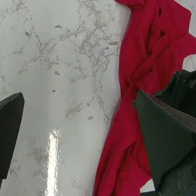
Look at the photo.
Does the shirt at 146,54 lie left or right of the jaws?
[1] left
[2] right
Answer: 2
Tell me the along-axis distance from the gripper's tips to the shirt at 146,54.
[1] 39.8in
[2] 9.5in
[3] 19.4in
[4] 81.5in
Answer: 2
